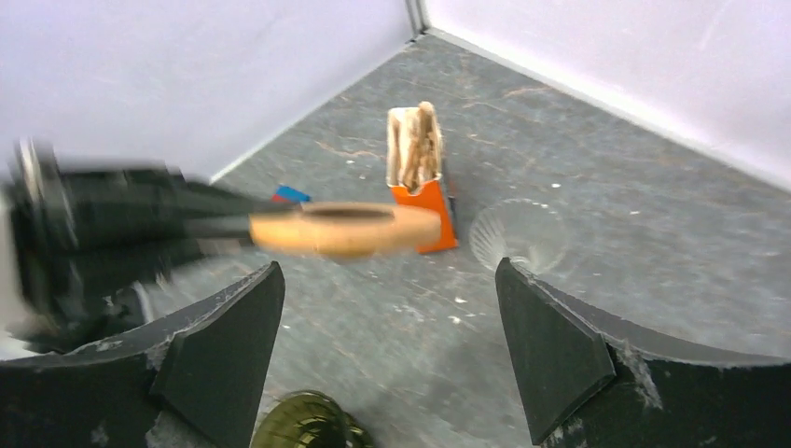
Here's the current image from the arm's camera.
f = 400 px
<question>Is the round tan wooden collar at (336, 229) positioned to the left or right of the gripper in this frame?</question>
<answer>Should be left.</answer>
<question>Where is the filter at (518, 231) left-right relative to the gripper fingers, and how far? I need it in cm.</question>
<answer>Probably 15.9 cm right.</answer>
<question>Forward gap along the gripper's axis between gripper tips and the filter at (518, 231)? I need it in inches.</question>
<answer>9.2 in ahead.</answer>
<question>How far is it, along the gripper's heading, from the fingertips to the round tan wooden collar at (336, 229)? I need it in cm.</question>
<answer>Around 5.2 cm to go.</answer>
